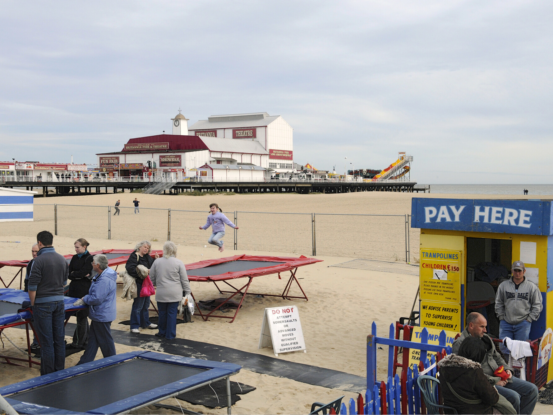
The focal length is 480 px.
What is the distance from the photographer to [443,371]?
13.7ft

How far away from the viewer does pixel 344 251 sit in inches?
722

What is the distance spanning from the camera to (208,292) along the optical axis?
12.1 m

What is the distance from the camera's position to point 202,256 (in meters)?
16.6

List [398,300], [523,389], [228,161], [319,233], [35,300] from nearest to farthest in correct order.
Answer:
[523,389] → [35,300] → [398,300] → [319,233] → [228,161]

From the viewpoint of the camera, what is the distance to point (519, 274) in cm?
591

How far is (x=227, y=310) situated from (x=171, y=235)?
1395 centimetres

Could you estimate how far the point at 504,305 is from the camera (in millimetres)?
6057

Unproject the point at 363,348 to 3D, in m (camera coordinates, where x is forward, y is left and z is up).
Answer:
(7.76, -1.39, -2.27)

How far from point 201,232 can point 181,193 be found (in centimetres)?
3821

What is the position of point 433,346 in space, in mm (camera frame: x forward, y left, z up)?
(4816, -1572, -1391)

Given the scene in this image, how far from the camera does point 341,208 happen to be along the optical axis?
40376 millimetres

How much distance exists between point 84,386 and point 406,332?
3.61 meters

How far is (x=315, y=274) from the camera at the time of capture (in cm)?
1393

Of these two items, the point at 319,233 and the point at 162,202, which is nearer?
the point at 319,233

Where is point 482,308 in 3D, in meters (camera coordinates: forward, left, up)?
(7.43, -3.18, -1.55)

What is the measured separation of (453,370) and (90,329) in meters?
4.69

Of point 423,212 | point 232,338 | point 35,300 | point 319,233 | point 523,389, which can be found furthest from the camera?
point 319,233

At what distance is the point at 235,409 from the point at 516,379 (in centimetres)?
300

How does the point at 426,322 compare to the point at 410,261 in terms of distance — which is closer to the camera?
the point at 426,322

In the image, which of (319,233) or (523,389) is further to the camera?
(319,233)

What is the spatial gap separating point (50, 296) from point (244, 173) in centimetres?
6652

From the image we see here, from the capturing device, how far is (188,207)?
134ft
